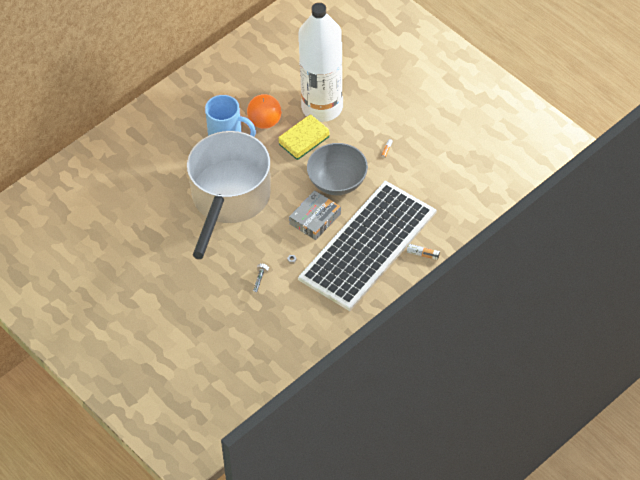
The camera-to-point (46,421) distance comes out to 458 cm.
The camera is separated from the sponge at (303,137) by 415 cm.
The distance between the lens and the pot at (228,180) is 411 cm.
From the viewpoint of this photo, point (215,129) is 410 cm away.
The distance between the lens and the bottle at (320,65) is 406 cm.
